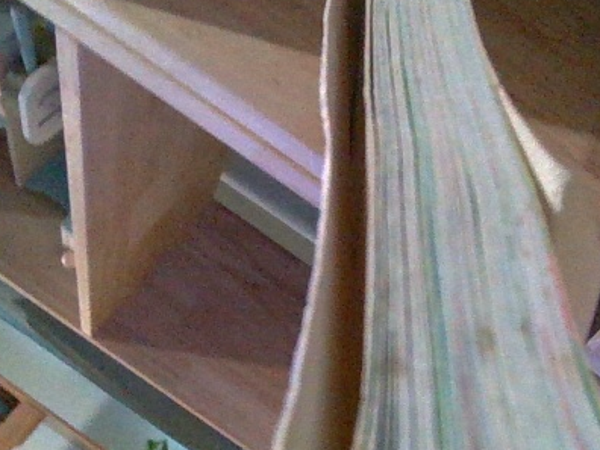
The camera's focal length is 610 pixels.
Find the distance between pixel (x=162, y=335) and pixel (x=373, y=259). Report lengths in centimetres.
They're about 80.0 centimetres apart.
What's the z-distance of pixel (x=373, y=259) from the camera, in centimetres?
About 6.5 centimetres.
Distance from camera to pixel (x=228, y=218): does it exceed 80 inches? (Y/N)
N
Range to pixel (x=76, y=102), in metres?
Pixel (x=76, y=102) sits about 0.409 metres away.
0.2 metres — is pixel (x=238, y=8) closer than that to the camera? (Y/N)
N
